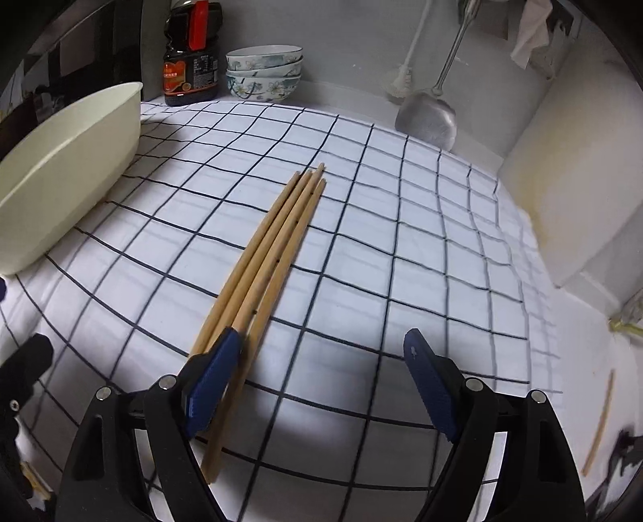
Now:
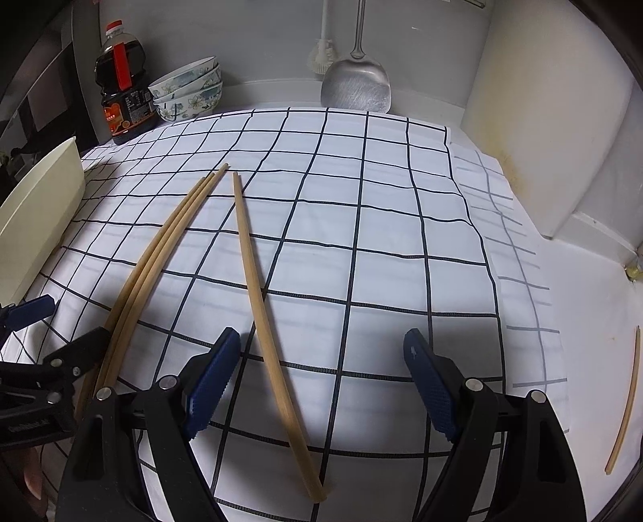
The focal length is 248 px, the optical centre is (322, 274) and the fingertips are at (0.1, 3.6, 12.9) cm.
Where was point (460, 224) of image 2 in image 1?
[508, 268]
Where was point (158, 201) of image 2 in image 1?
[250, 183]
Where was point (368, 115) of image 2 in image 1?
[441, 153]
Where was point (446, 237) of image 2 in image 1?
[500, 277]
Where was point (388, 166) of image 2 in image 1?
[456, 205]
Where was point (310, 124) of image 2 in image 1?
[393, 147]
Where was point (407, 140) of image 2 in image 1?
[468, 184]
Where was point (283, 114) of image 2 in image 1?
[367, 129]
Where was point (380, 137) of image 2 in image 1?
[449, 176]
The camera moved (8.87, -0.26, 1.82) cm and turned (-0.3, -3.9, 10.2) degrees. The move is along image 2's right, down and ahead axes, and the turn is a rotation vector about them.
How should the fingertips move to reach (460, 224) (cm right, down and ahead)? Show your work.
Same point in image 1: (508, 268)
Lens distortion: too large to triangulate
Depth by eye: about 16.7 cm
Right of the camera: about 10.6 cm
Down from the camera: about -3.8 cm
Offset = (right, down, depth) - fingertips = (10.6, -3.8, 16.7) - (0.1, 3.6, 12.9) = (10.5, -7.4, 3.8) cm
If I closed now, would that point be between the fingertips? no
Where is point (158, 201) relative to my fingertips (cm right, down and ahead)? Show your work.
Same point in image 1: (250, 183)
Lens distortion: too large to triangulate
Depth by eye: about 18.3 cm
Right of the camera: about -15.0 cm
Down from the camera: about -6.6 cm
Offset = (right, down, depth) - fingertips = (-15.0, -6.6, 18.3) - (0.1, 3.6, 12.9) = (-15.1, -10.2, 5.4) cm
If I closed now, would that point be between the fingertips? no
